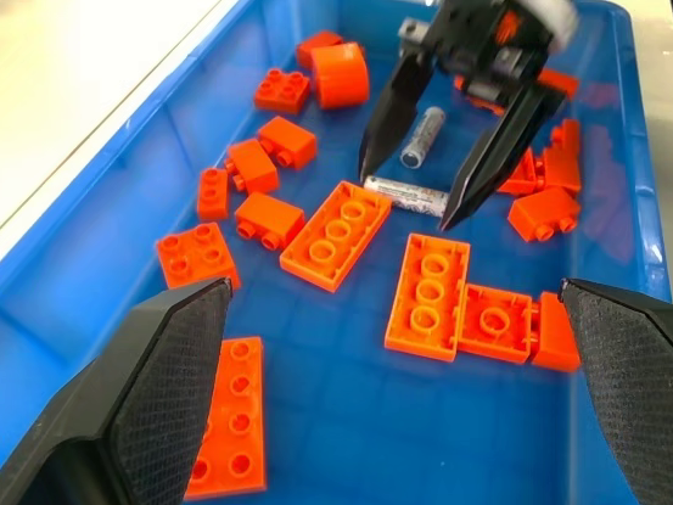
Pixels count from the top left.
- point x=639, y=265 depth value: 6.5 inches
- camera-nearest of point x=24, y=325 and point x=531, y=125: point x=24, y=325
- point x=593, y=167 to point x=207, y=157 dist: 7.9 inches
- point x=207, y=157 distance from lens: 10.3 inches
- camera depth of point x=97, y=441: 2.2 inches
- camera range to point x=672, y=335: 2.7 inches
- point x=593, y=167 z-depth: 9.2 inches
